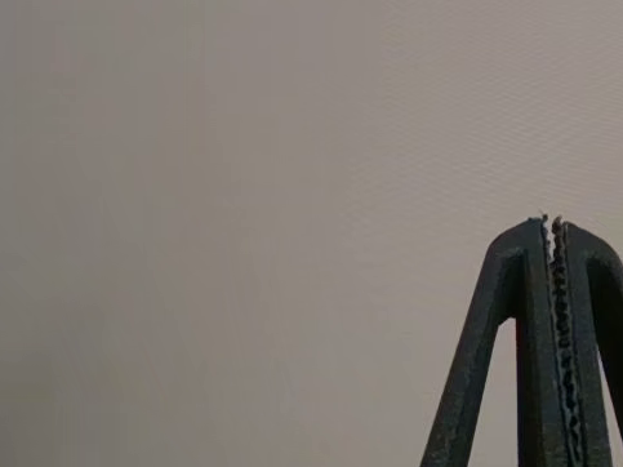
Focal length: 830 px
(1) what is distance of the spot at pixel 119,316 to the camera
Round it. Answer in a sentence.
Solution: Along the camera's viewing axis, the spot at pixel 119,316 is 47 cm out.
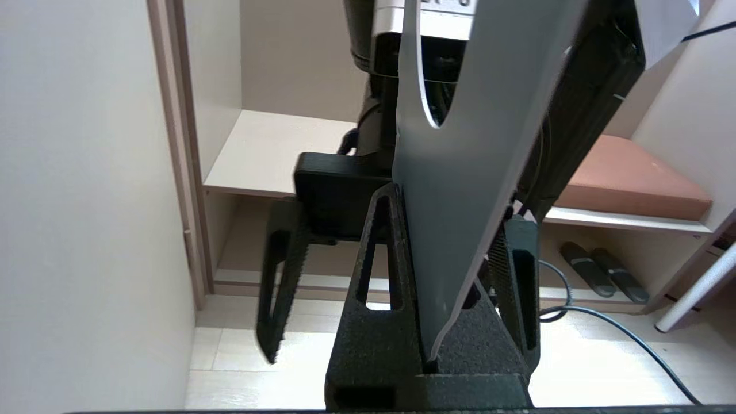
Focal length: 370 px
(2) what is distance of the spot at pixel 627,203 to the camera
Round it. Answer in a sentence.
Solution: Along the camera's viewing axis, the spot at pixel 627,203 is 110 cm out.
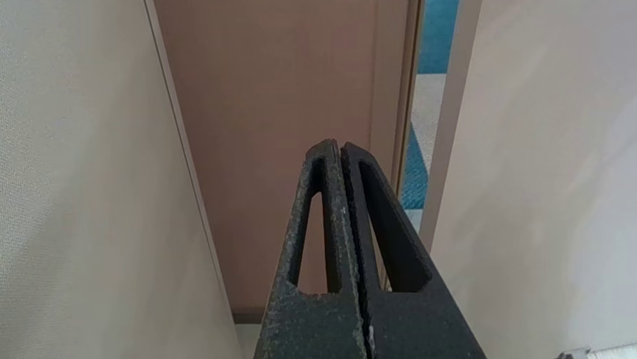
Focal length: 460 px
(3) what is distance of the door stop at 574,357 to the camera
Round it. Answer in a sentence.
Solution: Along the camera's viewing axis, the door stop at 574,357 is 89 cm out.
